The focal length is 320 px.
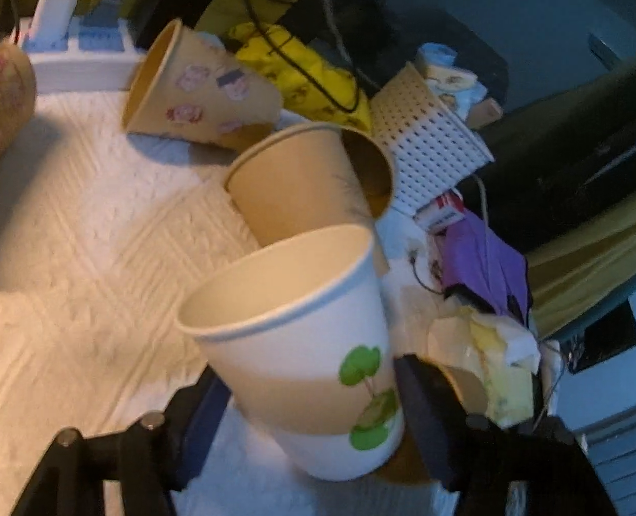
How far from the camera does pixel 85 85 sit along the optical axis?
0.449 feet

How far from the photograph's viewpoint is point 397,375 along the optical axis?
10.3 centimetres

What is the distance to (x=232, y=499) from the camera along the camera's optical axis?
10.0 centimetres

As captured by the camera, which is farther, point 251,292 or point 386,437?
point 251,292

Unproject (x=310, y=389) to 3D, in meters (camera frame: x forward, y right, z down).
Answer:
(0.079, -0.002, 0.035)

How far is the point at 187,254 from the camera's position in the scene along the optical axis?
0.147 m

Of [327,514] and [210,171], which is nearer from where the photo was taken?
[327,514]

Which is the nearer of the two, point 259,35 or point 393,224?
point 259,35

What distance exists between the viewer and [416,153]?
258 millimetres

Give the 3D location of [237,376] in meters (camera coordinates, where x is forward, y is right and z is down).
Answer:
(0.079, -0.022, 0.032)

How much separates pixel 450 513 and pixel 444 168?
0.303 meters

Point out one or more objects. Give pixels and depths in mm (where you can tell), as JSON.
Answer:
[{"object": "power strip", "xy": [79, 57]}, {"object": "white paper cup", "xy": [315, 350], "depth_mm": 75}, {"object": "white cloth", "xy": [57, 266], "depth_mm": 99}]

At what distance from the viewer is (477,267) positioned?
319 mm

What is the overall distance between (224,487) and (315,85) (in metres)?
0.225

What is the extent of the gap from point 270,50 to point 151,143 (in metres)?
0.109

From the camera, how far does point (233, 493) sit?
0.336 feet

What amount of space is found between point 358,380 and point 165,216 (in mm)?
124

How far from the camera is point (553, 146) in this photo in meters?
0.664
